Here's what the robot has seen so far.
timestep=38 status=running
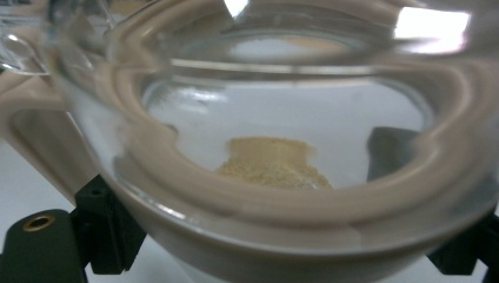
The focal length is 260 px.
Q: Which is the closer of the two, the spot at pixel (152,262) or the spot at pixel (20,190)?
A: the spot at pixel (152,262)
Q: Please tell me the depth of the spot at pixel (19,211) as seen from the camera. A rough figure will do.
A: 6 inches
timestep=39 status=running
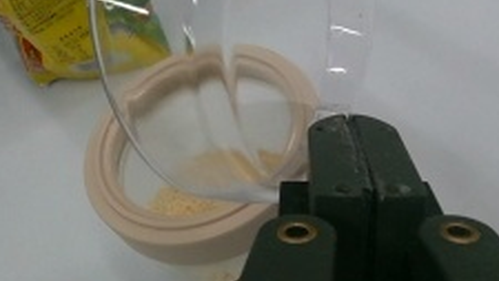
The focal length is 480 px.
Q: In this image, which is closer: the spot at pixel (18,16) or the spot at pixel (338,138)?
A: the spot at pixel (338,138)
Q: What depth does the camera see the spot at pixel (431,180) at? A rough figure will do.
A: 9 inches
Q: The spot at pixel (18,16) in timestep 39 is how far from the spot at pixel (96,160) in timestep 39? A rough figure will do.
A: 6 inches
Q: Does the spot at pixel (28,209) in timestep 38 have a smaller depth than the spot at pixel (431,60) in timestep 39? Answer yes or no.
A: yes
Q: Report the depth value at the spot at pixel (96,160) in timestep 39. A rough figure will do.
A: 7 inches
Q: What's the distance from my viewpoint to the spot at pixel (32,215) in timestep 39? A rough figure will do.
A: 11 inches
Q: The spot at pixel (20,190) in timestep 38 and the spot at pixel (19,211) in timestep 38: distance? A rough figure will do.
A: 1 inch
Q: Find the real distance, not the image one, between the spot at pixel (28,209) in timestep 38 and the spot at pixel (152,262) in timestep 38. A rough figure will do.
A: 4 inches
